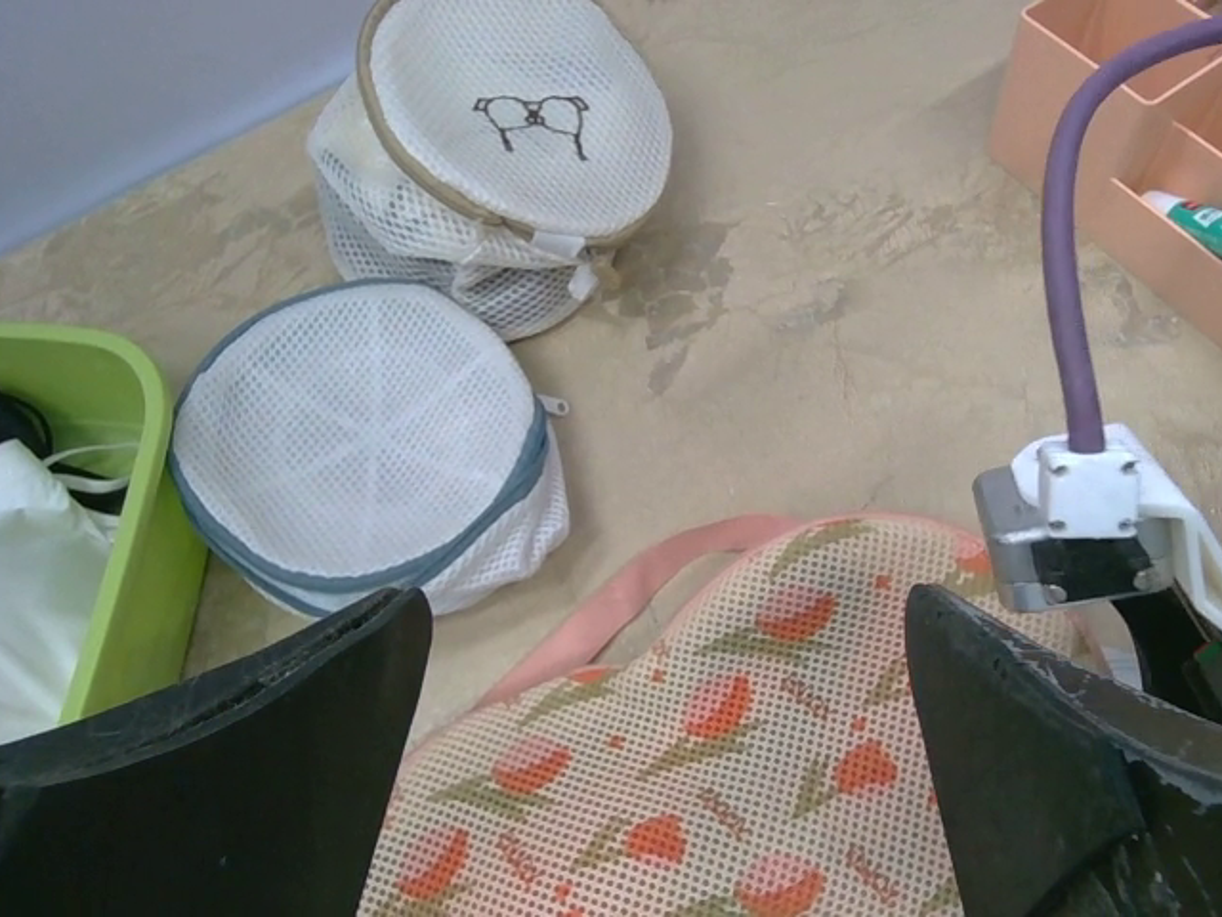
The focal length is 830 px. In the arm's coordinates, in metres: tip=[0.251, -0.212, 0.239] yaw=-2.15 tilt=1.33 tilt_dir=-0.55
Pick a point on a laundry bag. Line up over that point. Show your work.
Laundry bag: at (369, 472)
Going straight down, the gripper lands at: (727, 754)
Gap right in the image ≈ -0.169 m
Gap up in the image ≈ 0.130 m
Image right, in the arm's axes = (cos(yaw), sin(yaw)) = (cos(-2.15), sin(-2.15)) = (-0.547, -0.837)
Image up, in the arm's axes = (-sin(yaw), cos(yaw)) = (0.837, -0.547)
Move = gap right × image right + gap up × image up = -0.169 × (-0.547, -0.837) + 0.130 × (0.837, -0.547) = (0.201, 0.070) m
Target = tip + move = (0.251, -0.212) + (0.201, 0.070) = (0.452, -0.142) m
Distance to move = √(0.201² + 0.070²) = 0.213 m
Lined up before moving (within 0.02 m)? 0.213 ≥ 0.02, so no
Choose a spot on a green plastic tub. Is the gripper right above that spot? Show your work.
Green plastic tub: at (77, 371)
Going straight down, the gripper lands at: (727, 754)
Gap right in the image ≈ -0.314 m
Gap up in the image ≈ 0.177 m
Image right, in the arm's axes = (cos(yaw), sin(yaw)) = (cos(-2.15), sin(-2.15)) = (-0.547, -0.837)
Image up, in the arm's axes = (-sin(yaw), cos(yaw)) = (0.837, -0.547)
Move = gap right × image right + gap up × image up = -0.314 × (-0.547, -0.837) + 0.177 × (0.837, -0.547) = (0.320, 0.166) m
Target = tip + move = (0.251, -0.212) + (0.320, 0.166) = (0.571, -0.046) m
Distance to move = √(0.320² + 0.166²) = 0.360 m
Lined up (within 0.02 m)? 0.360 ≥ 0.02, so no
